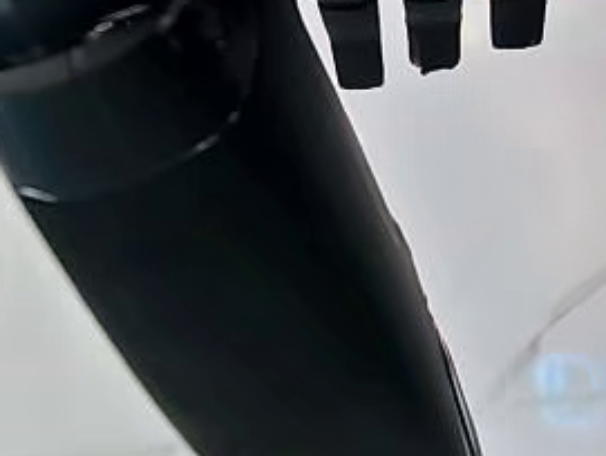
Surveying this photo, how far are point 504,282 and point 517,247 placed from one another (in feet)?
0.111

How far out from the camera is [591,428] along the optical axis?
55.8 cm

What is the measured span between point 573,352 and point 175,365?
0.555 m

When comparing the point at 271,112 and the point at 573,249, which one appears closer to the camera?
the point at 271,112

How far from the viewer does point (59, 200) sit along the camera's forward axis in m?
0.063

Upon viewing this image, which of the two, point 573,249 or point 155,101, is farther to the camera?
point 573,249

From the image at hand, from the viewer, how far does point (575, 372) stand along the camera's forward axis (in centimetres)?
56.6

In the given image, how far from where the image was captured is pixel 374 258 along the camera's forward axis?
0.249ft

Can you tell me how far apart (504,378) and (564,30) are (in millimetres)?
312

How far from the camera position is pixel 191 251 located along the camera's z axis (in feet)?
0.217

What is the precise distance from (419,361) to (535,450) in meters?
0.553

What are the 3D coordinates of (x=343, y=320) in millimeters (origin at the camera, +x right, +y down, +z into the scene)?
(4, 10, 75)

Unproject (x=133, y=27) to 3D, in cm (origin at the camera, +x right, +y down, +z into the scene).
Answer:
(-1.4, -1.7, 5.6)

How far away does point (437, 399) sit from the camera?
8.8cm

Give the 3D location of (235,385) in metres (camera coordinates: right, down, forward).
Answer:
(-0.007, 0.017, 0.076)

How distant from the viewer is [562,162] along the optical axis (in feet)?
1.878

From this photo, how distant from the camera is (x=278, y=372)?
7.6 cm

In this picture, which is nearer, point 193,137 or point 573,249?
point 193,137

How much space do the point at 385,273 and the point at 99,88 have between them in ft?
0.124

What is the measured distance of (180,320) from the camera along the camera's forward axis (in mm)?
71
